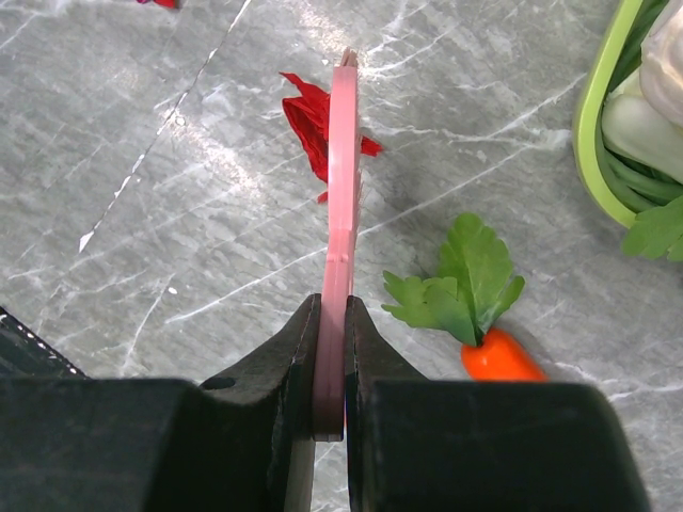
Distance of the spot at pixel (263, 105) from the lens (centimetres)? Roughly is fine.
approx. 31 centimetres
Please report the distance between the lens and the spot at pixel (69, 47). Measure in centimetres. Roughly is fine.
approx. 32 centimetres
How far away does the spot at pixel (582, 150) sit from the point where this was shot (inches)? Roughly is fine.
approx. 9 inches
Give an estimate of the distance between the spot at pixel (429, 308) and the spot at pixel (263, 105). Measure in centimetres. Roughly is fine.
approx. 19 centimetres
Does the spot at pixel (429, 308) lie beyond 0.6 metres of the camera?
no
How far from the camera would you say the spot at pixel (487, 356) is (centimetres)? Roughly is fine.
approx. 31 centimetres
